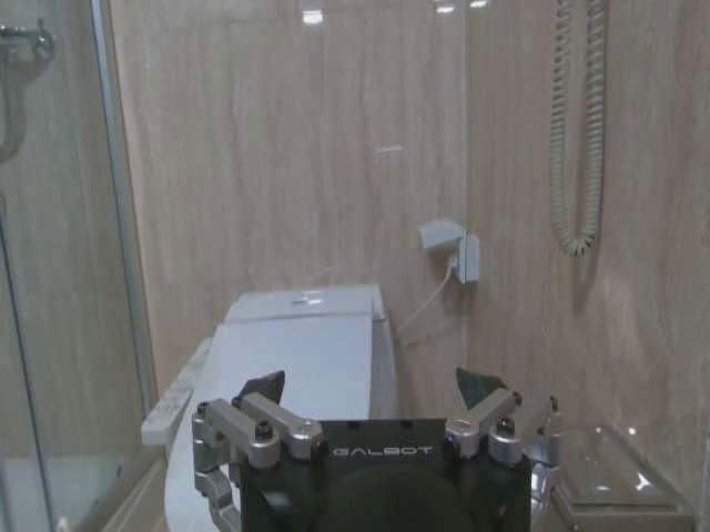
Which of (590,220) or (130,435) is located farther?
(130,435)

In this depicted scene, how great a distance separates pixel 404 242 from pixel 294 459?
3.445ft

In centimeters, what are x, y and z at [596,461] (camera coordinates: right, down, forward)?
(26.4, 15.7, 39.0)

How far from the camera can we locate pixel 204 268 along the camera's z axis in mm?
1199

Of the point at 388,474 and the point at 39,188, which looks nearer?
the point at 388,474

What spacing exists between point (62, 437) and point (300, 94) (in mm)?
967

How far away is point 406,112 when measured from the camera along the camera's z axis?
1.100 meters

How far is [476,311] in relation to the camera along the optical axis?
103.9cm

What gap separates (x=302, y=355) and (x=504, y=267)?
1.552 ft

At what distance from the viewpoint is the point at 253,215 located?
3.825 feet

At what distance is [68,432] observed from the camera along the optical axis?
3.176 ft

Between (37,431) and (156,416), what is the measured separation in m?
0.393

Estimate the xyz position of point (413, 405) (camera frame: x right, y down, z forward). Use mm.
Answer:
(192, 338, 1211)

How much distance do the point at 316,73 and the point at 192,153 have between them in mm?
439

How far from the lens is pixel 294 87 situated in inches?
43.39

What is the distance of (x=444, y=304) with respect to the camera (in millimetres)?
1166

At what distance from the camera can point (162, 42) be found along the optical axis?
1.102 metres

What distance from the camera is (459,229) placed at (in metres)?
1.010

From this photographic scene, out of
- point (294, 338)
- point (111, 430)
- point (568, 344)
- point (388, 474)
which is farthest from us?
point (111, 430)

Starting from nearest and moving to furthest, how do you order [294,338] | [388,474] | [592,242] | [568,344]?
[388,474]
[592,242]
[568,344]
[294,338]

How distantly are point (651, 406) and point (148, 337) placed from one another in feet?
4.407

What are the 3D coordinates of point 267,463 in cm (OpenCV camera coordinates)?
(-2.9, 4.8, 12.0)

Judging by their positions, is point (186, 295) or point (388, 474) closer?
point (388, 474)
